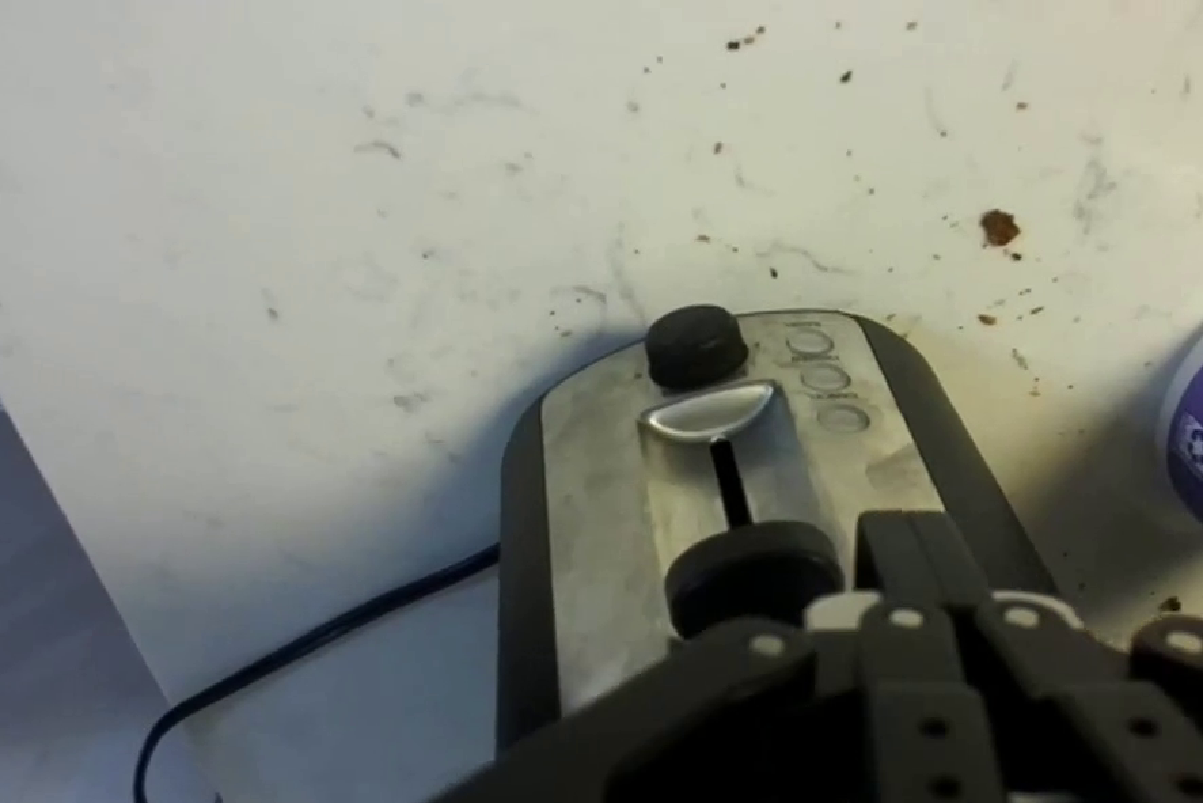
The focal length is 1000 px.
how wide the round black knob seen at (694,344) is?
=> about 1.1 in
Checking: how far is the round black knob seen at (694,344) from my camera right now?
=> about 10.9 in
